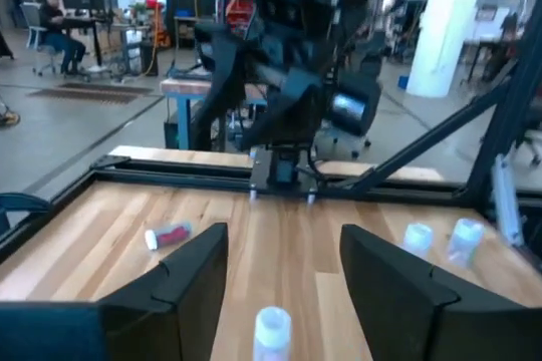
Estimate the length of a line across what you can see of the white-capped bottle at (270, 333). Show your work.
Actual span ≈ 3.3 cm
Edge pixels: (254, 333), (291, 333)
Span in the image = 291 - 254 = 37 px
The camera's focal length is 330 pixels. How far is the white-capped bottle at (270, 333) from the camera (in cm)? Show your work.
Distance = focal length × actual span / span in the image = 330 × 3.3 / 37 = 29.4 cm
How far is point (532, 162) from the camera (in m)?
2.988
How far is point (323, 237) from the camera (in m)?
0.507
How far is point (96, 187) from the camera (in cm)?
61.0
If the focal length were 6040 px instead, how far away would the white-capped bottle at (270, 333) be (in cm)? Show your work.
Distance = focal length × actual span / span in the image = 6040 × 3.3 / 37 = 538.7 cm
